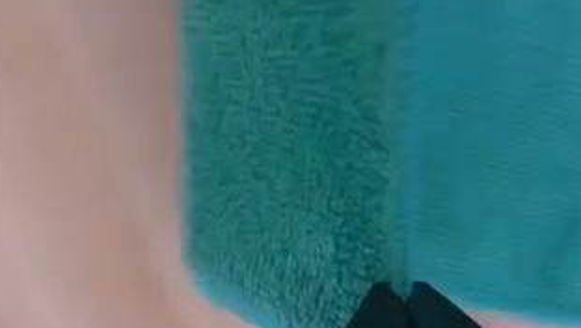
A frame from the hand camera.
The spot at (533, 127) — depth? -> Roughly 5.5 in
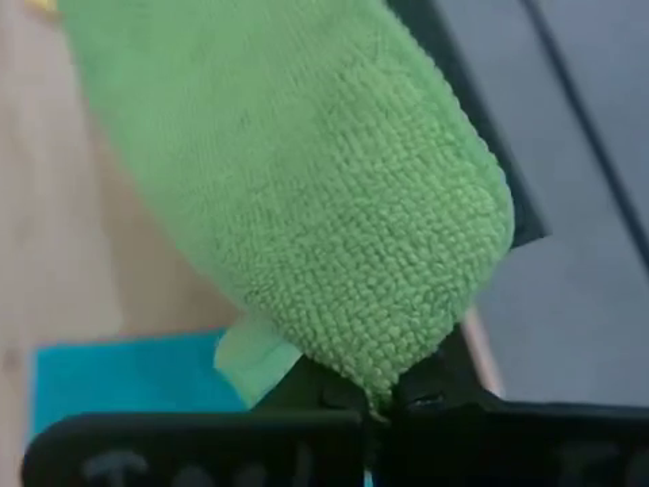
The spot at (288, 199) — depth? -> Roughly 4.0 in
